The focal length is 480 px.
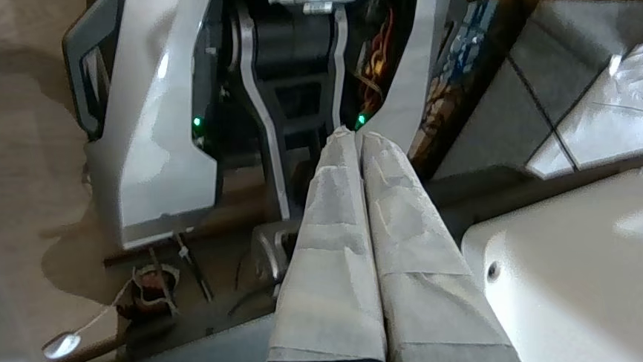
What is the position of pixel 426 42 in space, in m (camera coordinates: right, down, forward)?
(0.163, -0.215, 0.754)

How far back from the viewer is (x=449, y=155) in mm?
1388

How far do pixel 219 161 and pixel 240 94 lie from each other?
125 millimetres

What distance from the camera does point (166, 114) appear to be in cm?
62.5

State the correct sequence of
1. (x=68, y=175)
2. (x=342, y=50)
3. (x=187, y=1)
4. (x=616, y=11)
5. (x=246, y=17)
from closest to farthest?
(x=187, y=1) → (x=246, y=17) → (x=342, y=50) → (x=68, y=175) → (x=616, y=11)

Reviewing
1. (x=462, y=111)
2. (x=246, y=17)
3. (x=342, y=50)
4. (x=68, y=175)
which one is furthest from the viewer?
(x=462, y=111)

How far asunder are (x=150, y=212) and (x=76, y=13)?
316 mm

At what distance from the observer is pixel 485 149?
125.5 cm

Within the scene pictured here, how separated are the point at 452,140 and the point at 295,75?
801 mm

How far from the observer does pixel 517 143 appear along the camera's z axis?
116.5 centimetres

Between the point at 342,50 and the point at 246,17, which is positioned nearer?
the point at 246,17

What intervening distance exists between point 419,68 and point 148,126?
0.43 m

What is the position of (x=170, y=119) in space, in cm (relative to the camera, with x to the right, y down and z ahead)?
(-19.9, -8.1, 63.3)

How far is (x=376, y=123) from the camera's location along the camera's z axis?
0.83 meters

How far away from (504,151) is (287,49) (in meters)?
0.72

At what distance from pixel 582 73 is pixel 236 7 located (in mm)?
746

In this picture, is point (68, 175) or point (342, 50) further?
point (68, 175)

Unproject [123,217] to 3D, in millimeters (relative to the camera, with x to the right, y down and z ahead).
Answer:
(-299, 55, 725)

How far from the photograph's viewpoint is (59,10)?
0.70m

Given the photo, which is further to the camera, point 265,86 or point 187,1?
point 265,86

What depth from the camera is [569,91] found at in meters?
1.02

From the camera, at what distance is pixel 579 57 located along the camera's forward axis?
99.6 cm

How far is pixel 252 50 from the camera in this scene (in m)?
0.66
